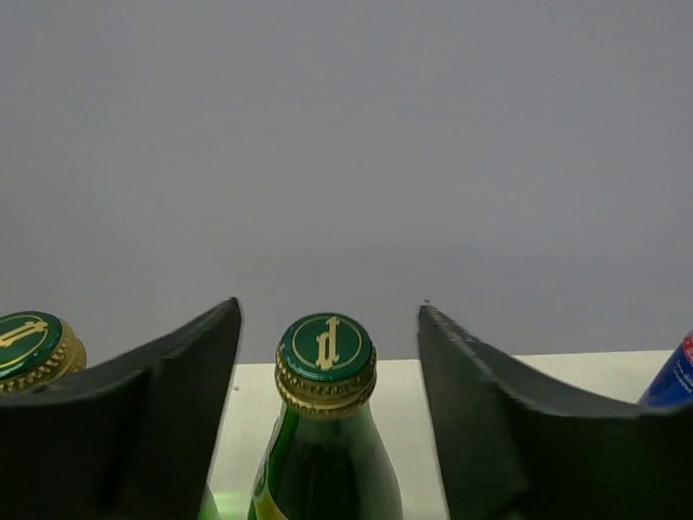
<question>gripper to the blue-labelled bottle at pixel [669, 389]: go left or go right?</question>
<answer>right</answer>
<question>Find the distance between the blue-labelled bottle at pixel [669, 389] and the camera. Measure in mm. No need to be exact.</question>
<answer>205 millimetres</answer>
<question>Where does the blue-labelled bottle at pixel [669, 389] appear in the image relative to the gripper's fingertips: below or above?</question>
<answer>below</answer>
